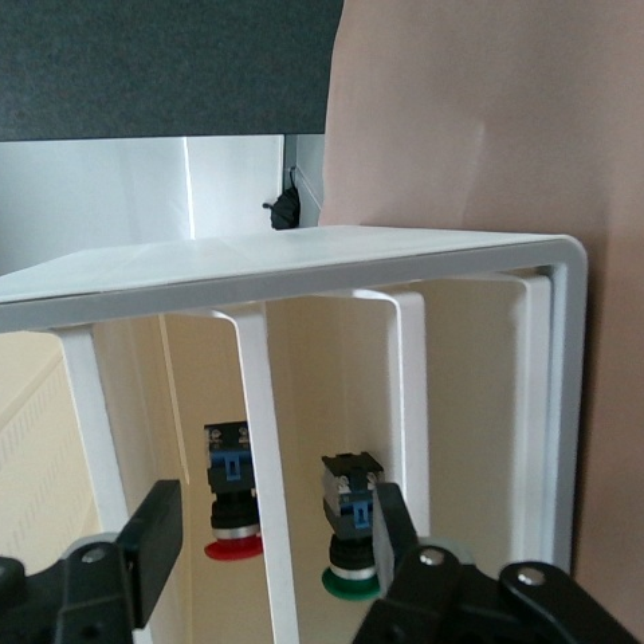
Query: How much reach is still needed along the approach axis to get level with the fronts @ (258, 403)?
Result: 5.5 cm
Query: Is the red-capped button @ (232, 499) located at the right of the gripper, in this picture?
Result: no
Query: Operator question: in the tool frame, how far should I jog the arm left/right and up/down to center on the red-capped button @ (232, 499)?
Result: 3.4 cm to the left, then 5.1 cm down
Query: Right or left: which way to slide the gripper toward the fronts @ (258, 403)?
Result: left
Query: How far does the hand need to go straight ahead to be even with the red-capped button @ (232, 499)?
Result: 13.7 cm
